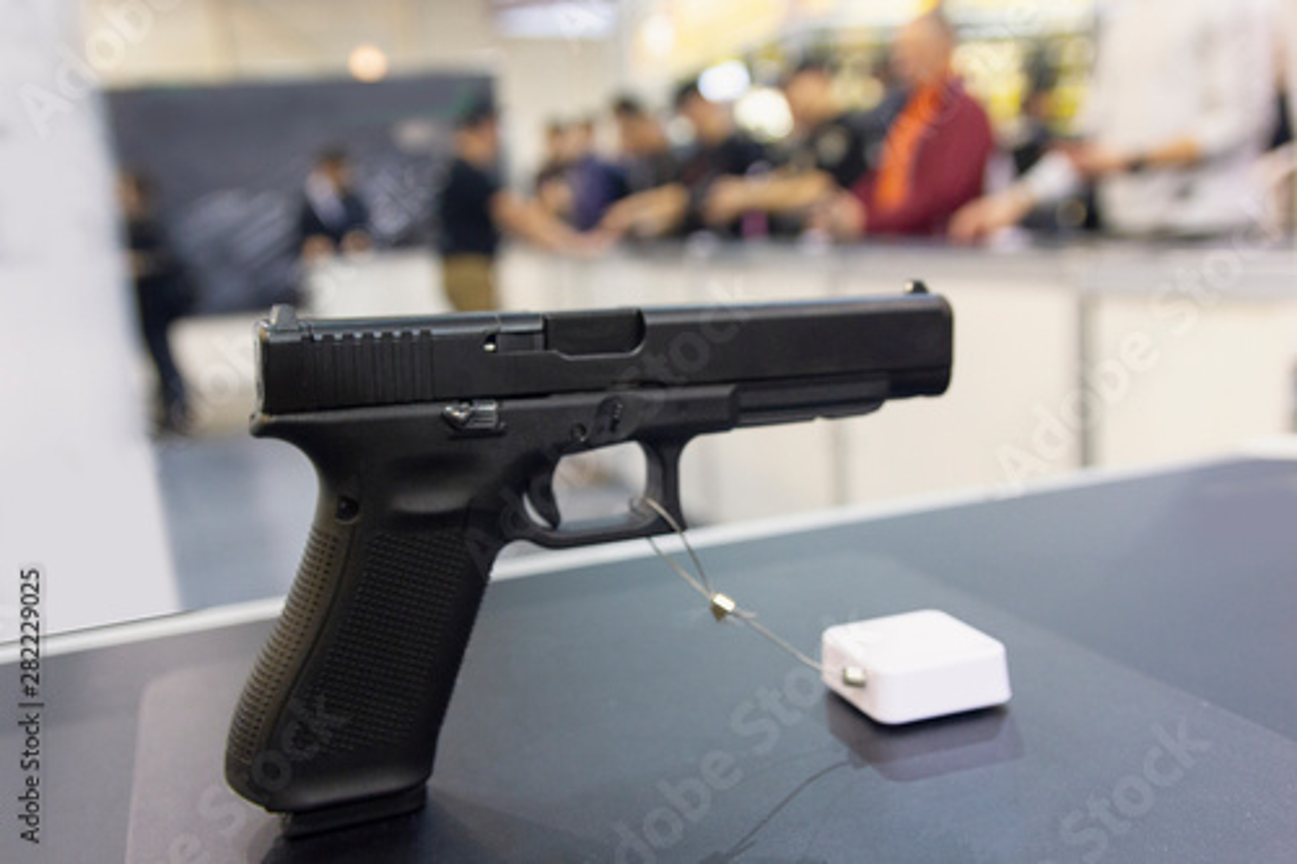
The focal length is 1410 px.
Estimate how far from the lens point (x=361, y=434) is. Round it. Answer in a sentence. Answer: The depth is 2.1 m.
Quick one: point (x=27, y=146) nearer the lens than point (x=1197, y=359)? Answer: Yes.
What's the distance from my viewpoint to the person in red shirt at (x=919, y=146)? Round it. Tell me briefly. Answer: Roughly 4.8 m.
Give the depth of point (x=405, y=364) relative to the camera. Round it. Tell me briefly. Answer: Approximately 2.1 m.
Quick check: how far is point (x=405, y=364) from the person in red shirt at (x=919, y=146)? Round it. Tell me briefly. Answer: Straight line: 3.2 m.
